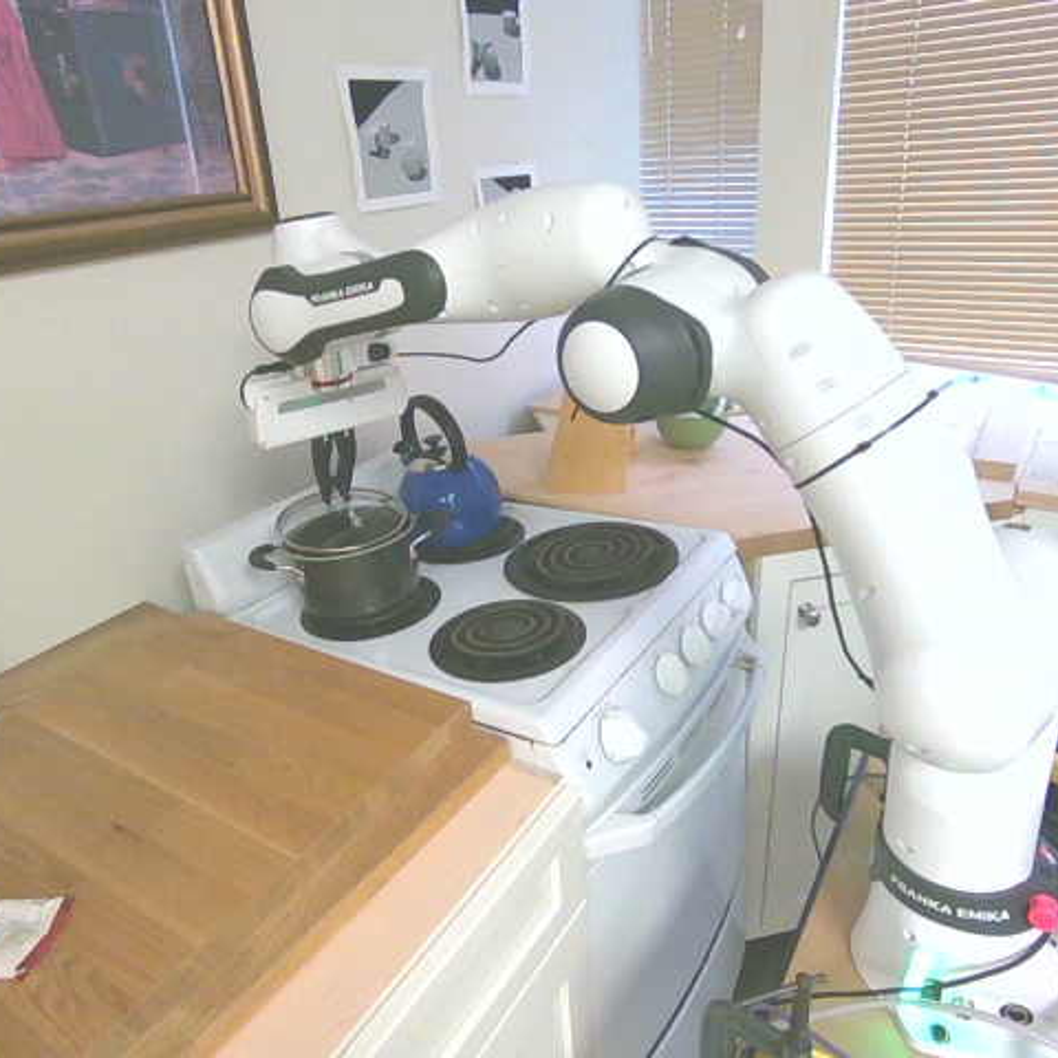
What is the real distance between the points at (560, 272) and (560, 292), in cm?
2.0
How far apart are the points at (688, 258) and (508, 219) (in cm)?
15.3
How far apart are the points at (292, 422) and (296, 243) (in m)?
0.206
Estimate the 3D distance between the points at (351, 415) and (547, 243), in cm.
44.7
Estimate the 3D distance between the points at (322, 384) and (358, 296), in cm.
24.8
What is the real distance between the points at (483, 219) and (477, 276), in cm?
4.8
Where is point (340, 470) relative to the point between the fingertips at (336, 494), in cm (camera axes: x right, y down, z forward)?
1.0, -3.0, -2.4
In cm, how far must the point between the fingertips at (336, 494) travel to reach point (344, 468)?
4.2
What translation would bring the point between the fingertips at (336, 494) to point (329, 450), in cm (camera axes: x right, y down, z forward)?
0.0, -5.3, -4.4
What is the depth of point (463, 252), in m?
0.752
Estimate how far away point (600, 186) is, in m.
0.688
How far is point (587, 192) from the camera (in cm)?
68.7
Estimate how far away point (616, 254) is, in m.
0.686
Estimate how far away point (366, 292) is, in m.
0.792
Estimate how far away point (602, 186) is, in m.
0.688
